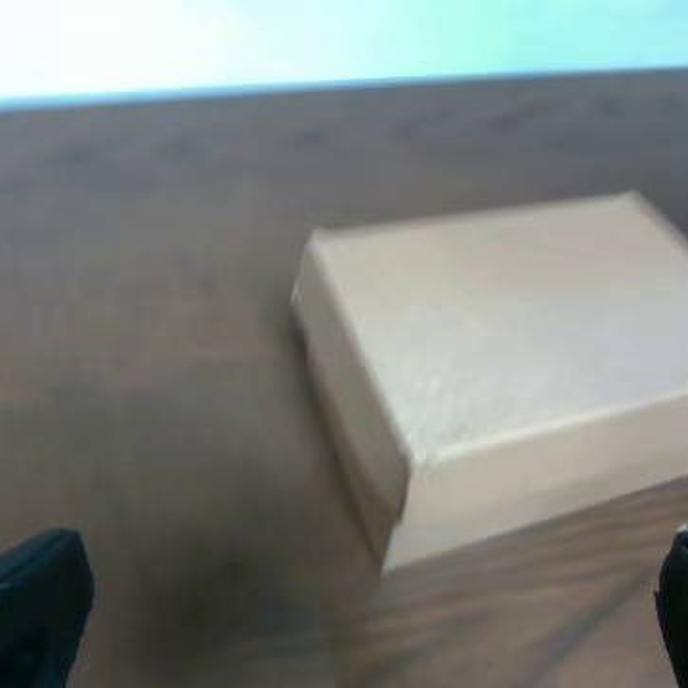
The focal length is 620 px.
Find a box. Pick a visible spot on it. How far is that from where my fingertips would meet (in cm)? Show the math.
Where the fingertips would meet: pixel (363, 565), depth: about 9.5 cm
Box: pixel (545, 356), depth: about 26.0 cm
Forward = object depth - fingertip depth = 26.0 - 9.5 = 16.5 cm
Right of the fingertips: about 7.5 cm
Down from the fingertips: about -2.9 cm
Straight-line distance = sqrt(forward^2 + right^2 + down^2) = sqrt(16.5^2 + 7.5^2 + (-2.9)^2) = 18.4 cm
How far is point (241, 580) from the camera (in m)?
0.289
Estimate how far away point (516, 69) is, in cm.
69.1
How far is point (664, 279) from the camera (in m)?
0.304
